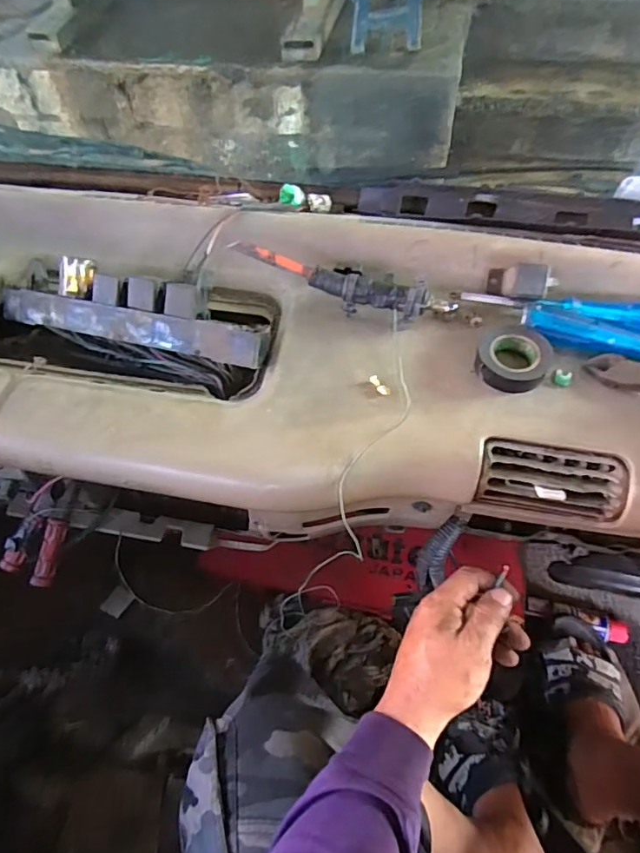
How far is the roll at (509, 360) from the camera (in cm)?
43.5
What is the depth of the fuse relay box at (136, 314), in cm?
48.5
